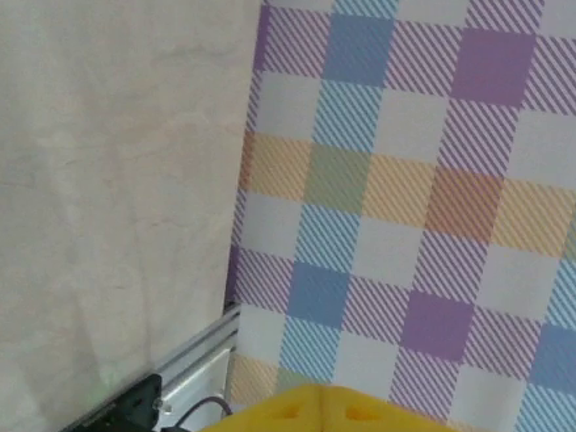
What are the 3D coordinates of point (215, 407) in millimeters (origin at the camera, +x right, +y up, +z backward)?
(-111, -297, -805)

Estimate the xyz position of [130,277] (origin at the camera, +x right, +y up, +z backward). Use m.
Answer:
(-0.158, -0.062, -0.530)

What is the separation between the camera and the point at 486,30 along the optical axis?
0.625 m

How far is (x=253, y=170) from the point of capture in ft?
2.522

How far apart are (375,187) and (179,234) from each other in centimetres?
27.6

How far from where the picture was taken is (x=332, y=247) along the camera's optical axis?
0.744m

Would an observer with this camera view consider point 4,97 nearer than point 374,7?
Yes

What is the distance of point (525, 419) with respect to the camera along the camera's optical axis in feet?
2.244

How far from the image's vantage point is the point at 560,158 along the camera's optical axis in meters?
0.615

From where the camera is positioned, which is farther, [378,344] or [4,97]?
[378,344]

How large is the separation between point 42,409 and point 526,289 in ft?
1.854

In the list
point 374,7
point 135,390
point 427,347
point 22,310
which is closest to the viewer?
point 22,310

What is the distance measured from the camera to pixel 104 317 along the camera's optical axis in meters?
0.502

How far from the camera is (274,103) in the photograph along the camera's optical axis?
0.741 metres

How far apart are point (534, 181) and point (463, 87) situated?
15.0 centimetres

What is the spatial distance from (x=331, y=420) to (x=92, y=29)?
0.413 meters

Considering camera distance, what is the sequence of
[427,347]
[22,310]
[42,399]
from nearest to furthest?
[22,310], [42,399], [427,347]

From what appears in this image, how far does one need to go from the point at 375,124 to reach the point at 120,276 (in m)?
0.383

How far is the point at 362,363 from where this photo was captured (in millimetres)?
756

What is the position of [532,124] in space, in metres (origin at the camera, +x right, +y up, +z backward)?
(0.304, 0.114, -0.622)

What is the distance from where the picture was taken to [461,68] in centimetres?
64.3

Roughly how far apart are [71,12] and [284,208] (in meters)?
0.426
